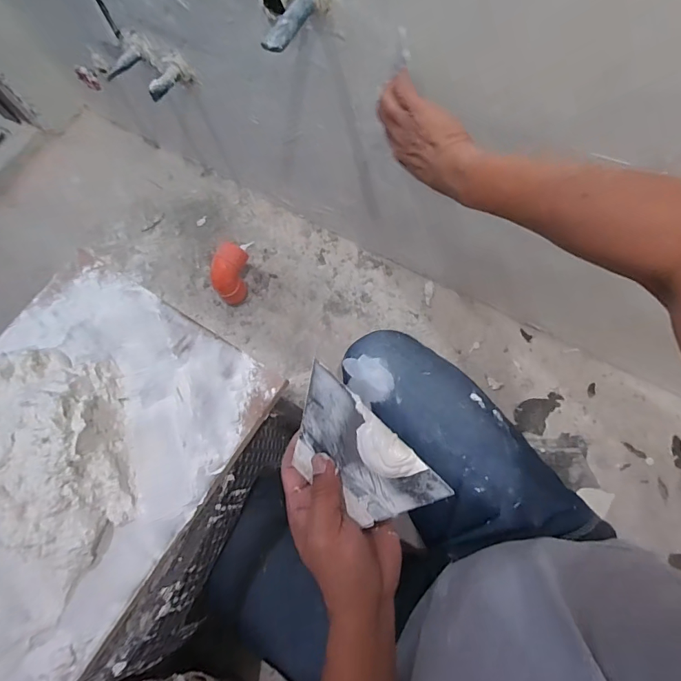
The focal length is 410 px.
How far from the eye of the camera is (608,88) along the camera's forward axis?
0.405 meters

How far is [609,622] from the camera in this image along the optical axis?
0.927ft

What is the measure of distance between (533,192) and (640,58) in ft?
0.612

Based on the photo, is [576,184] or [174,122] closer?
[576,184]

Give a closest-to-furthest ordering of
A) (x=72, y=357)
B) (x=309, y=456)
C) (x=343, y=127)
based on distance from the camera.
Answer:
1. (x=309, y=456)
2. (x=72, y=357)
3. (x=343, y=127)

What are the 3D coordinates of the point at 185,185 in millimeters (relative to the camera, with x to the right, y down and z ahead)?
(-404, -408, 1087)

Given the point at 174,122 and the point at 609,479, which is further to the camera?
the point at 174,122

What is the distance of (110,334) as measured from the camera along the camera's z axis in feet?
1.487

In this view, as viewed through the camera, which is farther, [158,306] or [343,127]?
[343,127]

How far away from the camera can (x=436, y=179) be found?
45.9cm

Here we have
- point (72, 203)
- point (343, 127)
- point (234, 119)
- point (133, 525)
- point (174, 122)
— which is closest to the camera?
point (133, 525)

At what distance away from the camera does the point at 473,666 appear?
0.322 metres

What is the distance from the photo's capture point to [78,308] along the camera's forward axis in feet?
1.532

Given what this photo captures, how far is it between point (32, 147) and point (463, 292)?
46.68 inches

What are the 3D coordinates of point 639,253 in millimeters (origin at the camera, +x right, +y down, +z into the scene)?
(210, -61, 276)

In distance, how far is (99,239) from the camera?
107.1 centimetres

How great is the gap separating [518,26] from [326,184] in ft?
1.652

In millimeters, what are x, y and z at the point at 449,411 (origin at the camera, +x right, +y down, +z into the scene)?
(150, 97, 558)

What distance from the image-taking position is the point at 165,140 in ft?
3.538

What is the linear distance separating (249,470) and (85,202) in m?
0.986

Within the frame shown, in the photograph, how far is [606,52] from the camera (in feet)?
1.251

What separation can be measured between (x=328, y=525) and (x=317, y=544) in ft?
0.051

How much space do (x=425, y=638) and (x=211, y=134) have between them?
3.240ft
